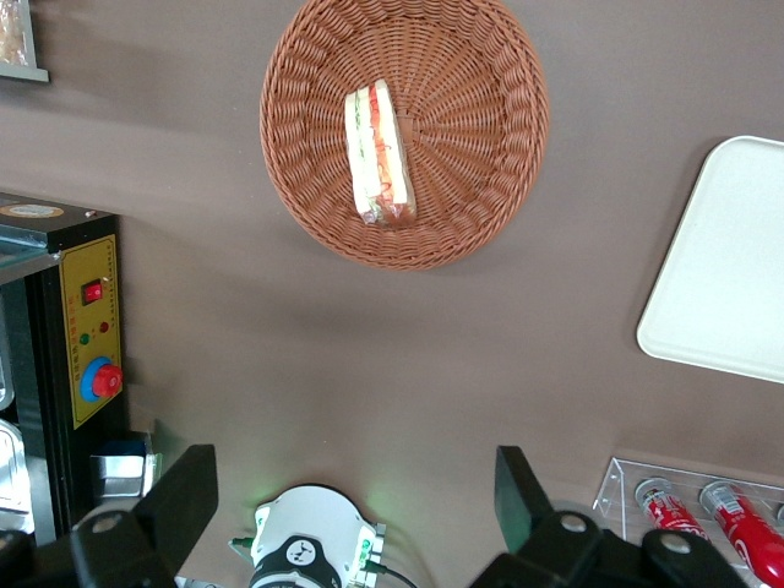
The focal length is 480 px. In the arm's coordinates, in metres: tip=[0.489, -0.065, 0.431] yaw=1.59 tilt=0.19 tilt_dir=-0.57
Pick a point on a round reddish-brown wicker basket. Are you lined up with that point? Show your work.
Round reddish-brown wicker basket: at (479, 148)
Going straight down, the gripper lands at: (418, 234)
Error right in the picture: about 0.067 m
Error up in the picture: about 0.095 m
Picture right, in the arm's axes = (cos(yaw), sin(yaw)) = (cos(1.59), sin(1.59)) = (-0.019, 1.000)
Picture up, in the arm's axes = (-sin(yaw), cos(yaw)) = (-1.000, -0.019)
Move = error right * picture right + error up * picture up = 0.067 * (-0.019, 1.000) + 0.095 * (-1.000, -0.019) = (-0.096, 0.065) m
Goal = tip + move = (0.489, -0.065) + (-0.096, 0.065) = (0.393, 0.000) m
Length of the move = sqrt((-0.096)^2 + 0.065^2) = 0.116 m
Lined up (within 0.02 m)? 0.116 >= 0.02, so no
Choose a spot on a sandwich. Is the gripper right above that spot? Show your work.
Sandwich: at (376, 153)
Going straight down, the gripper lands at: (418, 234)
Error right in the picture: about -0.036 m
Error up in the picture: about 0.092 m
Picture right, in the arm's axes = (cos(yaw), sin(yaw)) = (cos(1.59), sin(1.59)) = (-0.019, 1.000)
Picture up, in the arm's axes = (-sin(yaw), cos(yaw)) = (-1.000, -0.019)
Move = error right * picture right + error up * picture up = -0.036 * (-0.019, 1.000) + 0.092 * (-1.000, -0.019) = (-0.091, -0.038) m
Goal = tip + move = (0.489, -0.065) + (-0.091, -0.038) = (0.398, -0.103) m
Length of the move = sqrt((-0.091)^2 + (-0.038)^2) = 0.099 m
Lined up (within 0.02 m)? 0.099 >= 0.02, so no
